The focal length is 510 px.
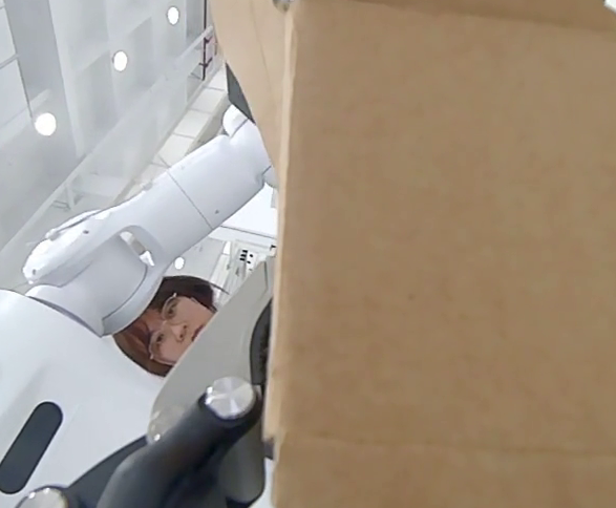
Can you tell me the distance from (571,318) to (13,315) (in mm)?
474

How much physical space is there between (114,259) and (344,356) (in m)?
0.57

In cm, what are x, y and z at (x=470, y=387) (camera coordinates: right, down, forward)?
(1.9, 1.6, 6.1)

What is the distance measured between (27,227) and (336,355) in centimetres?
580.3

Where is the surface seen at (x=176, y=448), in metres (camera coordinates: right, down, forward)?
(-0.020, 0.029, 0.075)

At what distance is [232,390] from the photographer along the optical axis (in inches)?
3.26

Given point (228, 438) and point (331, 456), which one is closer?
point (331, 456)

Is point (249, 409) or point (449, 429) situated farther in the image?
point (249, 409)

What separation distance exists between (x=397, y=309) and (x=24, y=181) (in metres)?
5.91

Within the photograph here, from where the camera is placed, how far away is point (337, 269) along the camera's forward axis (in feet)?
0.22

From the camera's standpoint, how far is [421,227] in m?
0.07

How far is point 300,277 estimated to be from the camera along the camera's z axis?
0.215 ft

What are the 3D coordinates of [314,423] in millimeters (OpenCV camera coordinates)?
(0, 19, 57)

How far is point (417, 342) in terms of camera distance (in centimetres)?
6.3

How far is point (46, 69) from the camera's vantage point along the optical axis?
504.0cm

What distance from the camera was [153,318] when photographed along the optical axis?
952 millimetres

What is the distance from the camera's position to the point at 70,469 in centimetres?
37.0

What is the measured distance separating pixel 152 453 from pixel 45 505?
18 mm

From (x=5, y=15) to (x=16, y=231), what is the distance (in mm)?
2078

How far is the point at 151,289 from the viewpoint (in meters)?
0.61

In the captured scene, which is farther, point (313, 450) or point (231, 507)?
point (231, 507)
